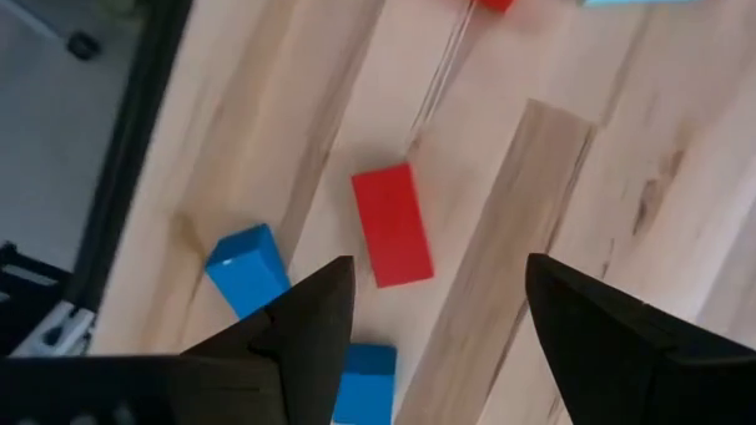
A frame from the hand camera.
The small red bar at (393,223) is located 0.100 m from the end effector's fingertips.
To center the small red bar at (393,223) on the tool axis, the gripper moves 0.018 m left and 0.027 m down.
